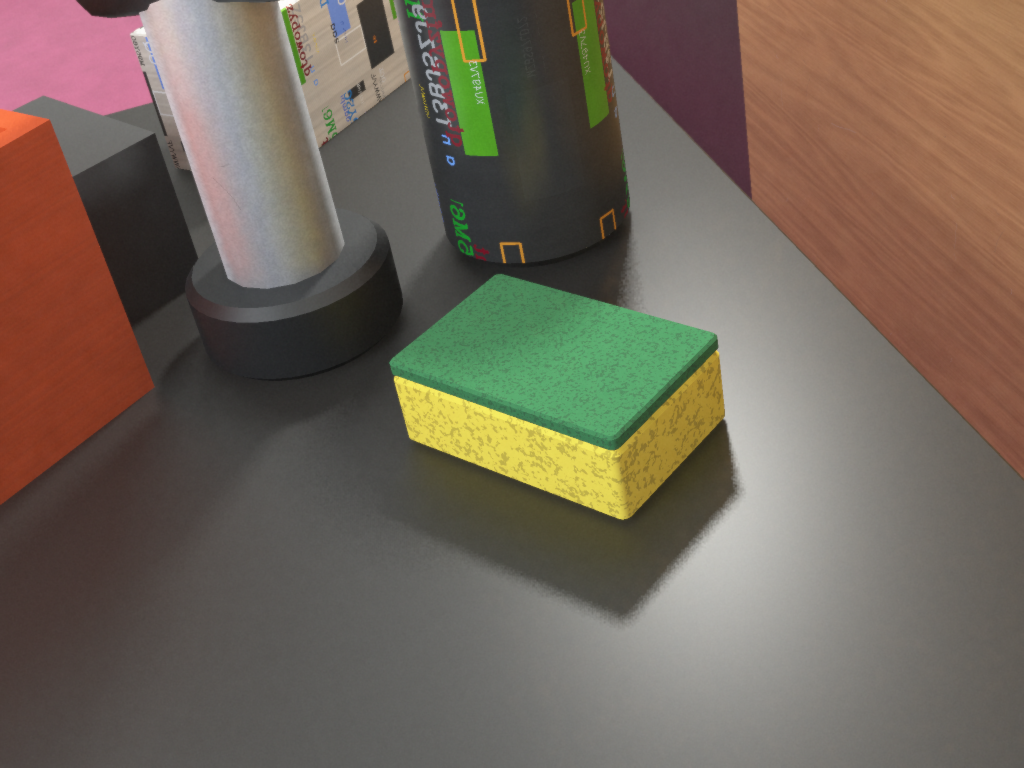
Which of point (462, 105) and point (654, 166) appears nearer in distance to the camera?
point (462, 105)

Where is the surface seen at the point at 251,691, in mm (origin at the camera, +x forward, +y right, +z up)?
(431, -79, -93)

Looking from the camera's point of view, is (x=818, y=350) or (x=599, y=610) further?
(x=818, y=350)

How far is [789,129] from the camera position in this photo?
2.893 feet

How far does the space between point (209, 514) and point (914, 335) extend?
44.8 centimetres

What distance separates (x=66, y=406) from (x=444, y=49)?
19.9 centimetres

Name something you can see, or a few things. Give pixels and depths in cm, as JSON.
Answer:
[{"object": "sponge", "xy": [562, 392], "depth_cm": 46.6}]

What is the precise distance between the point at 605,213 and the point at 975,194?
0.202 meters

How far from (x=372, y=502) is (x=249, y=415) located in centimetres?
8.2

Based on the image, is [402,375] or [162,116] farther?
[162,116]

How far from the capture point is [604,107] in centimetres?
57.5

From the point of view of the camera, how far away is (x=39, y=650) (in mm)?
461

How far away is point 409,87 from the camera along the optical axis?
776mm

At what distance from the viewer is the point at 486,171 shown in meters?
0.572

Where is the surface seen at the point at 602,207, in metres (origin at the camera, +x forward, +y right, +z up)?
(0.593, 0.038, 0.074)

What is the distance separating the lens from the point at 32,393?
0.529 metres

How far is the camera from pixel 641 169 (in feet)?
2.152

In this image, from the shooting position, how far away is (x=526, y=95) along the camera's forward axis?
55.0 centimetres
